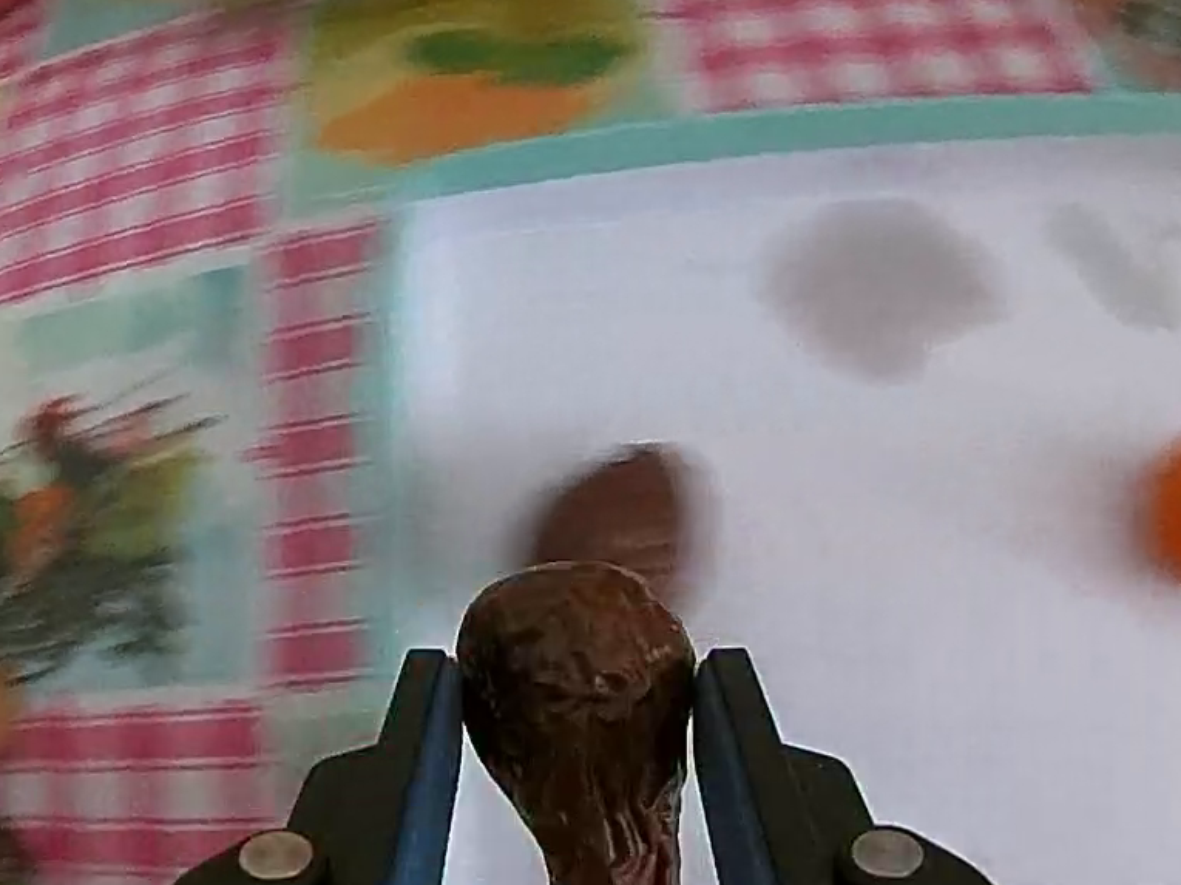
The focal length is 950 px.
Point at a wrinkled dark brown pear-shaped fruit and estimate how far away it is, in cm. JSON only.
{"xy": [575, 672], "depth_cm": 9.6}
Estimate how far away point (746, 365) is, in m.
0.217
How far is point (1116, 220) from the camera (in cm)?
21.9
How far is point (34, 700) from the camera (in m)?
0.212
